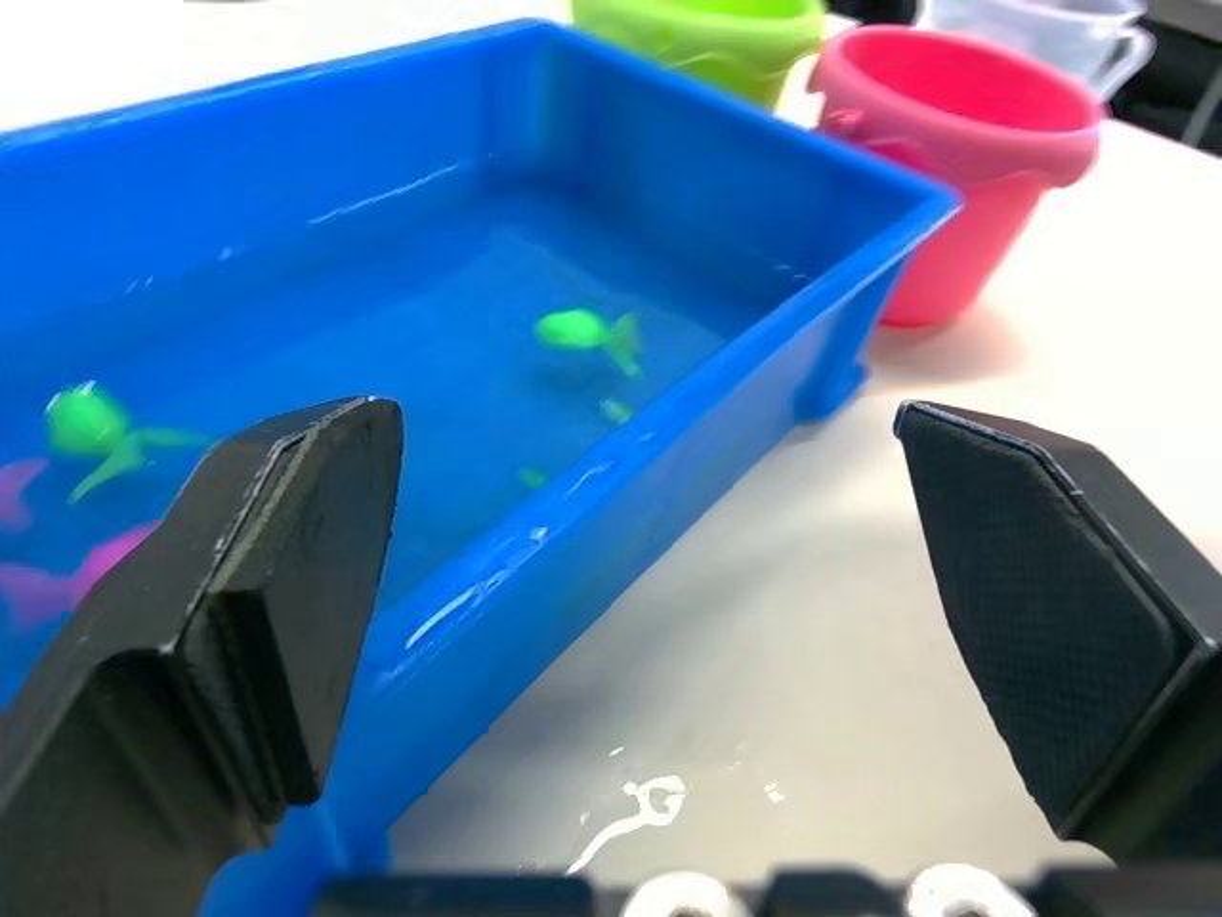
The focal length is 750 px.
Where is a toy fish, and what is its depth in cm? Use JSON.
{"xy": [579, 329], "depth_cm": 28.1}
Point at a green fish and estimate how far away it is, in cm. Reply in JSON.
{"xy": [86, 421], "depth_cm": 20.4}
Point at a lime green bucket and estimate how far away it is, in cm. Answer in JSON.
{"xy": [739, 46], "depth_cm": 30.4}
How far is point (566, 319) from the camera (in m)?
0.28
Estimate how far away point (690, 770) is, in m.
0.19
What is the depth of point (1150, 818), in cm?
6.0
